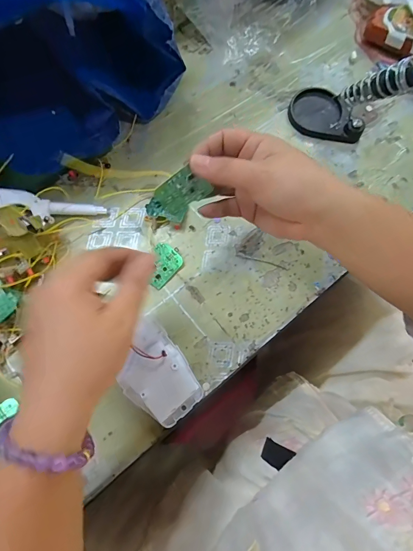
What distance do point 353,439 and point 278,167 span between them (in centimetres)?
23.4

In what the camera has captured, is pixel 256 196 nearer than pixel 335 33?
Yes

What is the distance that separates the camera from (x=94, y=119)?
0.394 metres

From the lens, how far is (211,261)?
36.9 centimetres

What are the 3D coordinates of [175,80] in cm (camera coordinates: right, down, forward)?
(-3.6, -22.9, 39.8)

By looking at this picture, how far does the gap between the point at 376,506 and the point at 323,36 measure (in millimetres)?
546

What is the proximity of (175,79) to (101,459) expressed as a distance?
41.0 cm

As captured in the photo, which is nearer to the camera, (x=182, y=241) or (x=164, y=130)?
(x=182, y=241)

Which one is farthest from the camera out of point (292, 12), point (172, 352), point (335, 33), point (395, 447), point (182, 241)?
point (335, 33)

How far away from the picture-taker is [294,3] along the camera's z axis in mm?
409

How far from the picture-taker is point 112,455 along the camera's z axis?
12.19 inches

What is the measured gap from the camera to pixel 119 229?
380 millimetres

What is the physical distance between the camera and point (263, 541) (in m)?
0.252

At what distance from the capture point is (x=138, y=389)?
0.307m

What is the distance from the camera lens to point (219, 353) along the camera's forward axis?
13.32 inches

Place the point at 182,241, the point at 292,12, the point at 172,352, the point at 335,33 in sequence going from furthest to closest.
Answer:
the point at 335,33 → the point at 292,12 → the point at 182,241 → the point at 172,352

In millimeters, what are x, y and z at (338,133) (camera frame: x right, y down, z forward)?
(160, -172, 409)

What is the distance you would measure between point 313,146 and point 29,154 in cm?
34.0

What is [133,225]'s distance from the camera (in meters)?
0.381

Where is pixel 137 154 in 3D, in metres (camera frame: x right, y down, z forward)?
(-0.084, -0.148, 0.414)

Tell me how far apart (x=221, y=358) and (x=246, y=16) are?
0.407m

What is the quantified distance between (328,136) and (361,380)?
1.000ft
